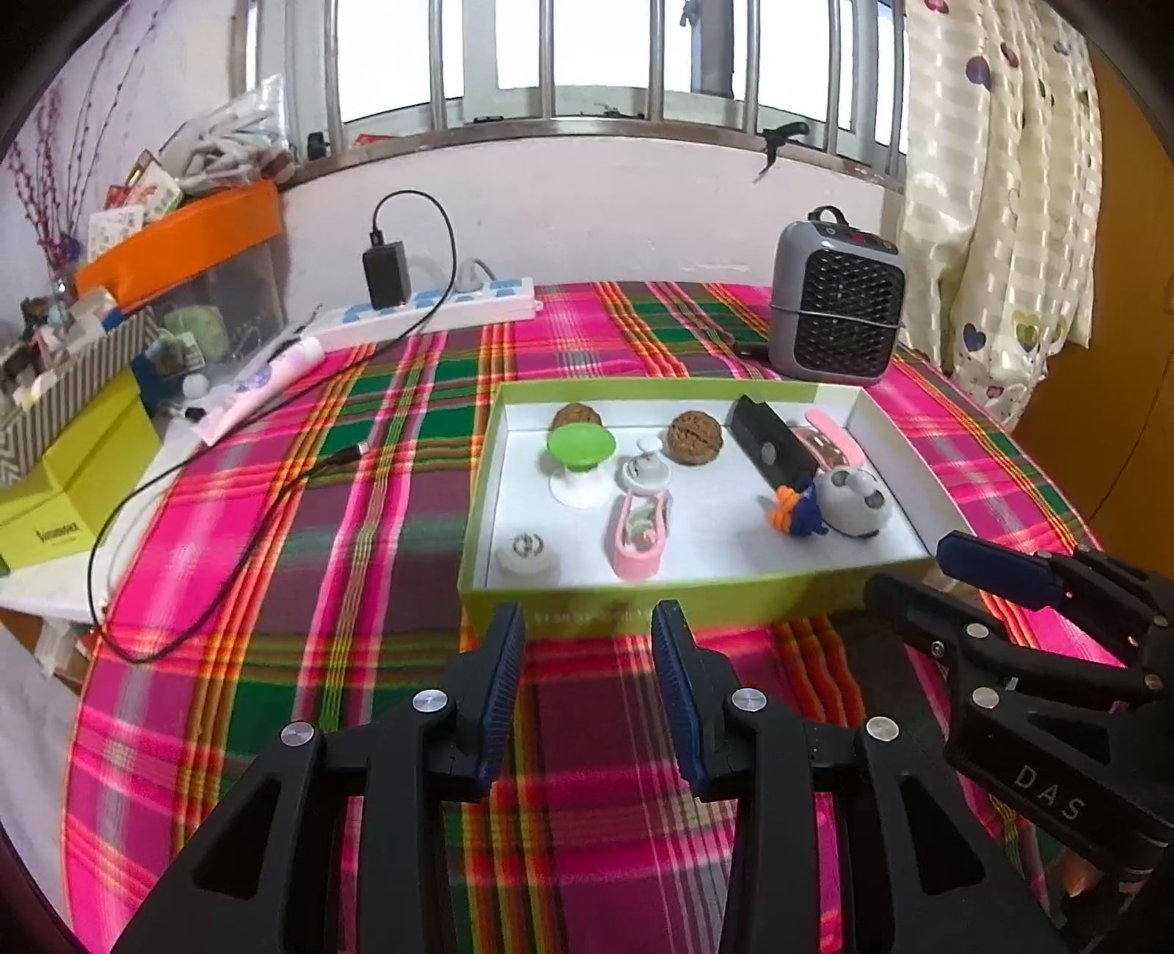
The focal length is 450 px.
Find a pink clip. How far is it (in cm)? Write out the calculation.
Position in the image: (642, 528)
Opposite edges: (614, 532), (666, 538)
Apparent span = √((666 - 614)² + (538 - 532)²) = 52 px
Actual span ≈ 2.2 cm
Distance from the camera = focal length × actual span / apparent span = 450 × 2.2 / 52 = 19.0 cm
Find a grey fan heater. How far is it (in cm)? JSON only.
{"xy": [837, 296], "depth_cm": 27.2}
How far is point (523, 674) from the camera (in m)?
0.16
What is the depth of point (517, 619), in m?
0.11
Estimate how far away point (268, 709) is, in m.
0.14
